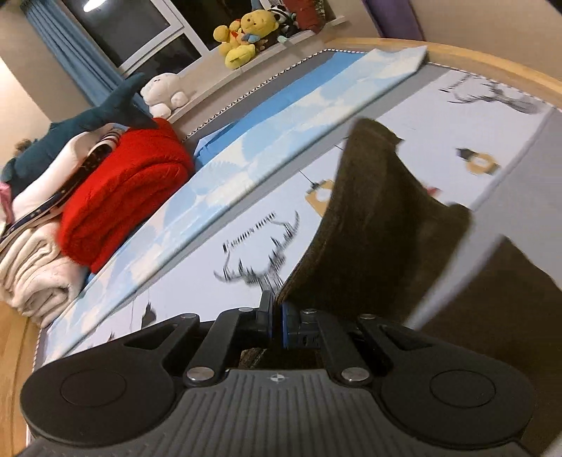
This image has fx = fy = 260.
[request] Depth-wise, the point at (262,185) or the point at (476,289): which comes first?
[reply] The point at (476,289).
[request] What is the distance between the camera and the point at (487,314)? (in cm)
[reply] 19.7 centimeters.
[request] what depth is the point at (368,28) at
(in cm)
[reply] 90.5 centimeters.
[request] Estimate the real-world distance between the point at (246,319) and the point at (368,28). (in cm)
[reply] 136.7 centimeters.
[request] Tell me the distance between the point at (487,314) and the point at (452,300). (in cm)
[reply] 4.5 centimeters.
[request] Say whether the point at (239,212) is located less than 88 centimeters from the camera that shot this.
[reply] Yes.
